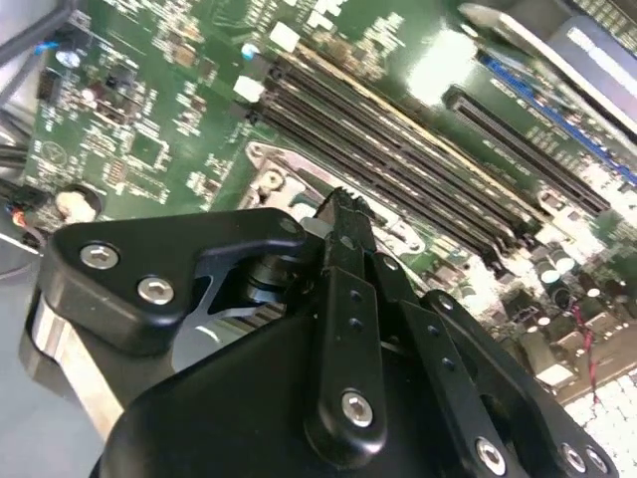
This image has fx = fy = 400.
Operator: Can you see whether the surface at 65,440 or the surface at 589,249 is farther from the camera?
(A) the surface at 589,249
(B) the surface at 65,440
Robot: (B)
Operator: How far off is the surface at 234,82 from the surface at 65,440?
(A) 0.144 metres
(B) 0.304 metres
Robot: (B)
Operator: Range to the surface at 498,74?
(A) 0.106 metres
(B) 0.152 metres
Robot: (B)
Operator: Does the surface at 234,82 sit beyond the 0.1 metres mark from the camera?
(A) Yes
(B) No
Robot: (A)
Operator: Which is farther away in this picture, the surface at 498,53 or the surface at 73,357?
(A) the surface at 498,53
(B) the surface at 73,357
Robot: (A)
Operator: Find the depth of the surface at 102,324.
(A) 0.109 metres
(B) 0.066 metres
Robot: (B)
